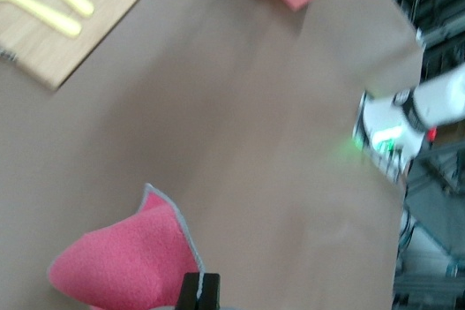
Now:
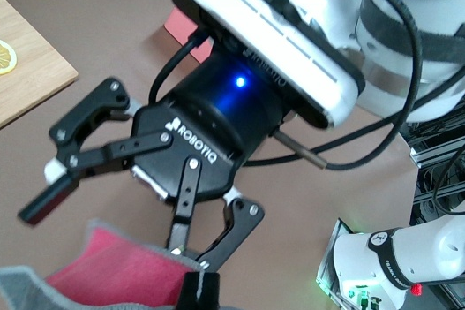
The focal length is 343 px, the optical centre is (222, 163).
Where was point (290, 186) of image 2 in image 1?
[326, 63]
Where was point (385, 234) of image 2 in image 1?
[407, 91]
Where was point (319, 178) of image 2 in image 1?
[347, 56]
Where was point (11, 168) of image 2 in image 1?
[137, 47]
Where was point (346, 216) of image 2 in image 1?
[370, 88]
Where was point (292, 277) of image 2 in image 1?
[335, 133]
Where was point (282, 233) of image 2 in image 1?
[325, 100]
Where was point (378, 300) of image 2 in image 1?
[401, 147]
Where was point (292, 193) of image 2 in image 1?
[328, 69]
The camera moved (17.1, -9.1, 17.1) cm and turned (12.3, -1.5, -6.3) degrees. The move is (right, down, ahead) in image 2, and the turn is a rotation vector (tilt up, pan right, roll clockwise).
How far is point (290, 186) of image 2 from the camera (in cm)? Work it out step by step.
Match in image 1: (326, 63)
Lens distortion: small
Without the rotation = (326, 63) rotated by (-12.3, 1.5, 6.3) degrees = (338, 151)
Parallax in x = 338 − 290 = 48 px
Pixels from centre = 338 − 222 = 116 px
Depth = (focal length × move right − pixels from centre × move ahead) / parallax = (343 × 17.1 − 116 × 17.1) / 48 = (5865.3 − 1983.6) / 48 = 3881.7 / 48 = 80.9 cm
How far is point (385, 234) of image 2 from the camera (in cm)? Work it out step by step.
Match in image 1: (407, 91)
Lens distortion: small
Without the rotation = (407, 91) rotated by (-12.3, 1.5, 6.3) degrees = (419, 186)
Parallax in y = 186 − 234 = -48 px
Pixels from centre = 186 − 163 = 23 px
Depth = (focal length × move down − pixels from centre × move ahead) / parallax = (343 × (-9.1) − 23 × 17.1) / (-48) = (-3121.3 − 393.3) / (-48) = -3514.6 / (-48) = 73.2 cm
